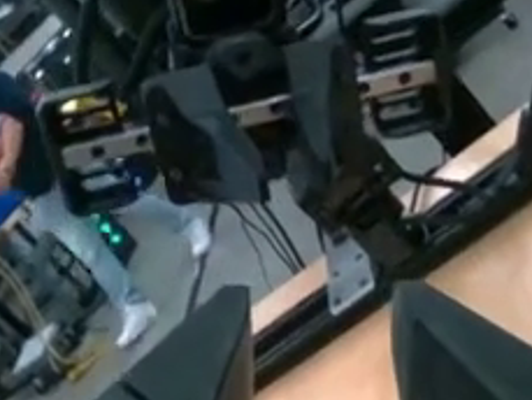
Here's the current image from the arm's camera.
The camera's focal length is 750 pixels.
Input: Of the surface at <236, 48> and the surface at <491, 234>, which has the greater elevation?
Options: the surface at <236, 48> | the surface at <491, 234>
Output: the surface at <236, 48>
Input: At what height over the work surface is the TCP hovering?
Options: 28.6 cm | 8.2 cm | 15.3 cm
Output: 28.6 cm
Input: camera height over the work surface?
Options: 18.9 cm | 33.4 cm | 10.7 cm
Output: 33.4 cm
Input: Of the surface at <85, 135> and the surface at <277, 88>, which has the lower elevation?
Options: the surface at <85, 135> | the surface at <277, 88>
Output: the surface at <277, 88>
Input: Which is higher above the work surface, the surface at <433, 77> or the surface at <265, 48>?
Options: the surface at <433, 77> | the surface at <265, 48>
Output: the surface at <265, 48>
